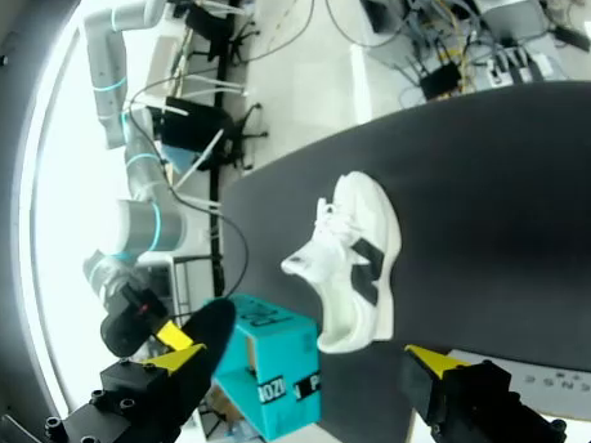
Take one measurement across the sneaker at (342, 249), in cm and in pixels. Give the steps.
Real size ≈ 25.6 cm
Edge pixels: (319, 200), (386, 340)
Apparent size = √((386 - 319)² + (340 - 200)²) = 155 px
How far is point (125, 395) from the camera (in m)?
0.064
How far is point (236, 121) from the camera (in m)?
2.812
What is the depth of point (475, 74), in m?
0.745
